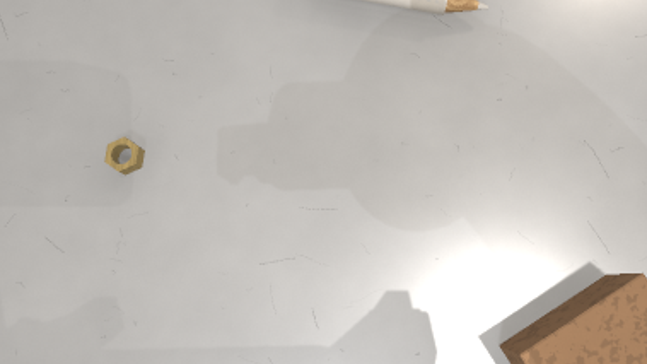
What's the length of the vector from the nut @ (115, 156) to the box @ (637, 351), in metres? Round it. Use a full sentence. The nut @ (115, 156) and the box @ (637, 351) are 0.26 meters apart.
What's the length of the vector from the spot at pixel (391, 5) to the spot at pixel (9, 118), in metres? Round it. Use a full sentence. The spot at pixel (391, 5) and the spot at pixel (9, 118) are 0.22 meters apart.
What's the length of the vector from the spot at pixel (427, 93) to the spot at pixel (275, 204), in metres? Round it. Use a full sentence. The spot at pixel (427, 93) and the spot at pixel (275, 204) are 0.10 meters apart.
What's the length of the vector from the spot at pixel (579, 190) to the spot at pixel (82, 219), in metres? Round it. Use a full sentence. The spot at pixel (579, 190) and the spot at pixel (82, 219) are 0.26 meters apart.
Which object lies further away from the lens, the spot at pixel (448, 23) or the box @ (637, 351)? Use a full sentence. Comparing the box @ (637, 351) and the spot at pixel (448, 23), the more distant object is the spot at pixel (448, 23).
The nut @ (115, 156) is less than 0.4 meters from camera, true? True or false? true
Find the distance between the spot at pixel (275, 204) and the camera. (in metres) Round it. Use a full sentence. The estimated depth of the spot at pixel (275, 204) from the camera is 0.27 meters.
